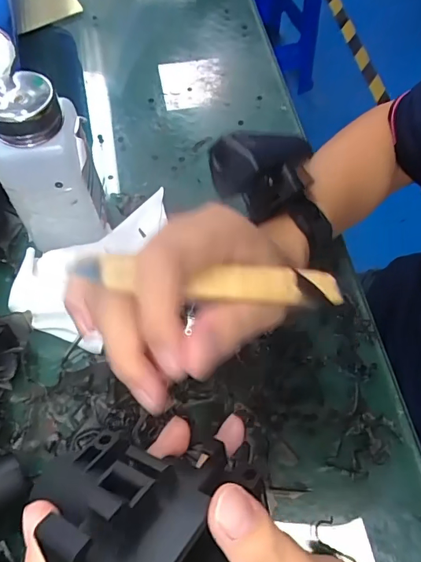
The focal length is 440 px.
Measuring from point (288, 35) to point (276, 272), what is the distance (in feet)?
5.429

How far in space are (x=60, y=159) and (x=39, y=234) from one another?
75mm

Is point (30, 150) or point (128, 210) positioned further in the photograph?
point (128, 210)

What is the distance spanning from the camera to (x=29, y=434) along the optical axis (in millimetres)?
287

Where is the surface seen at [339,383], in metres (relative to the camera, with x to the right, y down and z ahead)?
(0.090, 0.071, 0.307)

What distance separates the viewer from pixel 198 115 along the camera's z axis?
0.410 m

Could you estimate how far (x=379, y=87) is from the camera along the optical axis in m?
1.595

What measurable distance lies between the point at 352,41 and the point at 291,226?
5.523 ft

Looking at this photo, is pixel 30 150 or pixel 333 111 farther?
pixel 333 111

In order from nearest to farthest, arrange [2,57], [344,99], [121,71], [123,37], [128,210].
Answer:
[2,57], [128,210], [123,37], [121,71], [344,99]

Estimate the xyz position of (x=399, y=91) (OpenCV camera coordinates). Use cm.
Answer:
(79.2, -79.2, 183.6)

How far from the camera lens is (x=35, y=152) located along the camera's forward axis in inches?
10.08

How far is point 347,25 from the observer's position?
5.111 ft

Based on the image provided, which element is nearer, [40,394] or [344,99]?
[40,394]

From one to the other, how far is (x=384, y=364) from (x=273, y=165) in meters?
0.168

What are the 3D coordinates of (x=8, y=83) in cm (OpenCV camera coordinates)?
(-11.5, -11.2, 25.0)

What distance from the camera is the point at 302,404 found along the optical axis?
0.301 meters

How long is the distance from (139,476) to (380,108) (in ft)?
1.146

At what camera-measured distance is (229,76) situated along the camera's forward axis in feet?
1.405

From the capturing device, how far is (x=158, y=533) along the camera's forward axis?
0.139m

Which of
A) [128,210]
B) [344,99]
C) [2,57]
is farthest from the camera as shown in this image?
[344,99]

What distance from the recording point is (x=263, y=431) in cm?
29.0

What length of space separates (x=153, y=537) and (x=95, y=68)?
2.690ft
